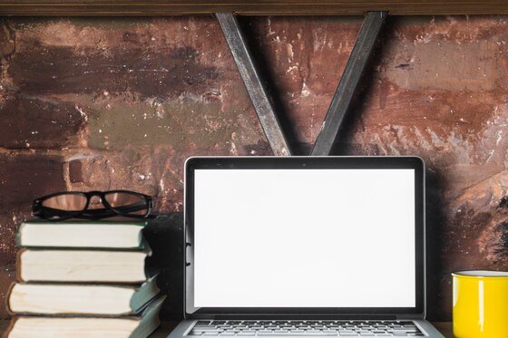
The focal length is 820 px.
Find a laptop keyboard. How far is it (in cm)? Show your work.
Location: (304, 329)
Edges: (191, 329), (420, 331)
Span in the image = sqrt((420 - 191)**2 + (331 - 329)**2) = 229 px
True span ~ 27.2 cm
Distance = focal length * true span / span in the image = 820 * 27.2 / 229 = 97.4 cm
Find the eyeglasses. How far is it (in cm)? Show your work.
Location: (92, 205)
Edges: (32, 207), (151, 203)
Span in the image = sqrt((151 - 32)**2 + (207 - 203)**2) = 119 px
True span ~ 15.2 cm
Distance = focal length * true span / span in the image = 820 * 15.2 / 119 = 104.7 cm
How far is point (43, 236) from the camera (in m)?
0.918
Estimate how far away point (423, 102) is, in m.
1.097
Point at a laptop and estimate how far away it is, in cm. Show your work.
Location: (305, 260)
Edges: (185, 257), (422, 260)
Span in the image = sqrt((422 - 185)**2 + (260 - 257)**2) = 237 px
True span ~ 29.6 cm
Distance = focal length * true span / span in the image = 820 * 29.6 / 237 = 102.4 cm
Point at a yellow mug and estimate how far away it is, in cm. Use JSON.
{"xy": [490, 306], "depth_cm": 94.4}
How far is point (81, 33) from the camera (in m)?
1.105
